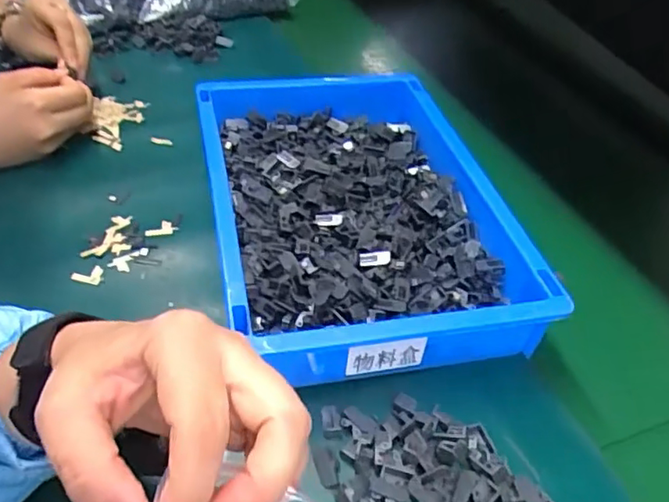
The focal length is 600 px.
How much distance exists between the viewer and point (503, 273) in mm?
421

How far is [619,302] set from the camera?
19.04 inches

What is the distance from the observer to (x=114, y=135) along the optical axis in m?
0.597

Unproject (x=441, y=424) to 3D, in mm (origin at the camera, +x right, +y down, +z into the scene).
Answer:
(64, 105, 362)

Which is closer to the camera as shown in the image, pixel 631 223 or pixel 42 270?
pixel 42 270

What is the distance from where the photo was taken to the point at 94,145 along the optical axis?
1.923ft

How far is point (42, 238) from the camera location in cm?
48.4

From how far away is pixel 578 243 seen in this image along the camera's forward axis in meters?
0.548

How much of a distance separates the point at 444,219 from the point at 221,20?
0.497 meters

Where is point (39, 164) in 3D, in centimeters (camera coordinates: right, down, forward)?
(-27.3, -8.0, 54.2)

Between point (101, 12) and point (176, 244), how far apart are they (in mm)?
452

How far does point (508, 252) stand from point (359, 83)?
0.766ft

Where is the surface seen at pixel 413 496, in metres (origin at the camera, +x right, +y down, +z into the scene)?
(0.043, 0.134, 0.329)

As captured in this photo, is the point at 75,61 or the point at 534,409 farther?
the point at 75,61

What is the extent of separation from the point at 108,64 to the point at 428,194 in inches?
17.89

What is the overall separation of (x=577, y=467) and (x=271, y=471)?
0.786ft

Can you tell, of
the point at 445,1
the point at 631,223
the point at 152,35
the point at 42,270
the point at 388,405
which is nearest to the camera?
the point at 388,405

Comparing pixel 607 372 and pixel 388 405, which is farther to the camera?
pixel 607 372

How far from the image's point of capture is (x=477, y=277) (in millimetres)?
424

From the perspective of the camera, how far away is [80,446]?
189mm

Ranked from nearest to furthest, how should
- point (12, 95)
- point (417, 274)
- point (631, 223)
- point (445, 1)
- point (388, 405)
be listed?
point (388, 405), point (417, 274), point (12, 95), point (631, 223), point (445, 1)

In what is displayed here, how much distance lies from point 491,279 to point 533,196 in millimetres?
222

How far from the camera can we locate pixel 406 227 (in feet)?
1.493
